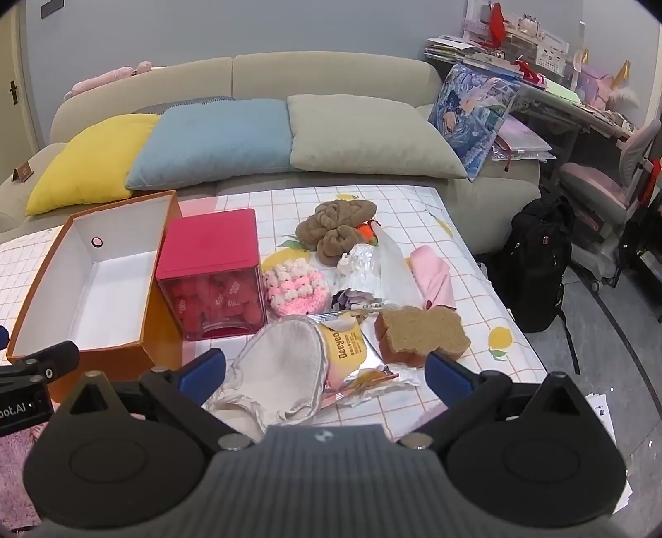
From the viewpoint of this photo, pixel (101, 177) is 0.587 metres away.
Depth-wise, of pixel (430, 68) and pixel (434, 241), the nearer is pixel (434, 241).
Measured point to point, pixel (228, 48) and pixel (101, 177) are 0.954 metres apart.
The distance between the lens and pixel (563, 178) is 1.050 metres.
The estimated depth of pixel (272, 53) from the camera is 1.082 metres.
